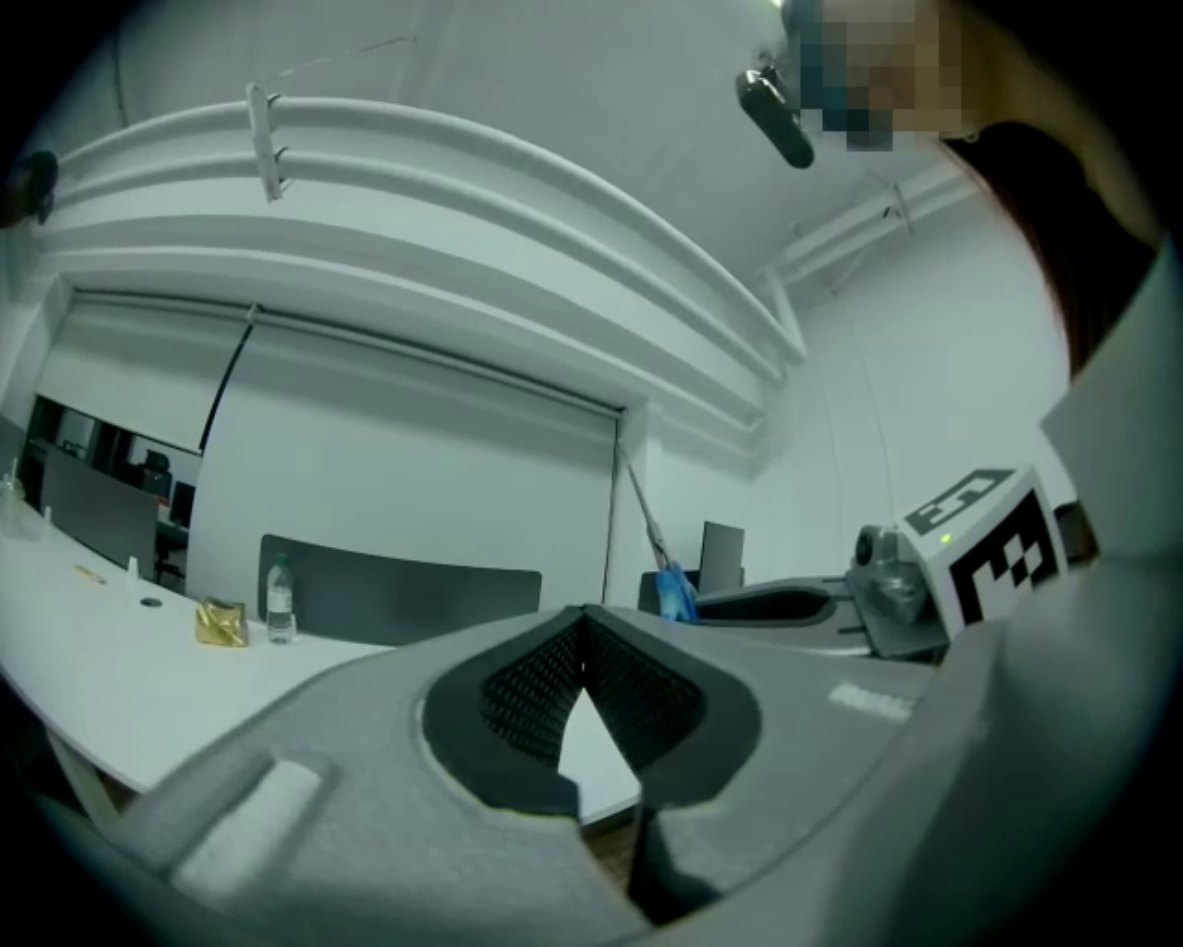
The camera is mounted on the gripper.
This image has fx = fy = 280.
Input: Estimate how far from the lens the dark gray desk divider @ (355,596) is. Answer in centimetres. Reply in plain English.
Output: I'd estimate 57.8 cm.
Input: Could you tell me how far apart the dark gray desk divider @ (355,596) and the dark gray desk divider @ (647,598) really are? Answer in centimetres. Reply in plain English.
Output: 100.8 cm or so.
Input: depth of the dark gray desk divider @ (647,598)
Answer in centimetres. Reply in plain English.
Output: About 106.5 cm from the camera.
